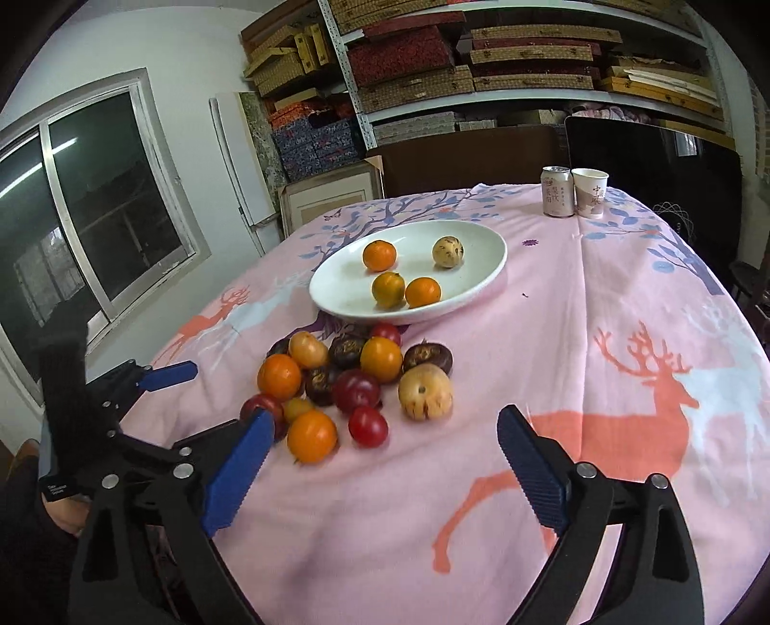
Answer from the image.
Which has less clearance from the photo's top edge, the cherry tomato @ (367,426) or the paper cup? the paper cup
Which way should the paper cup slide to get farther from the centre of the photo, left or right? right
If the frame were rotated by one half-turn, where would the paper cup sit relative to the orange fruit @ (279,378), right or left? left
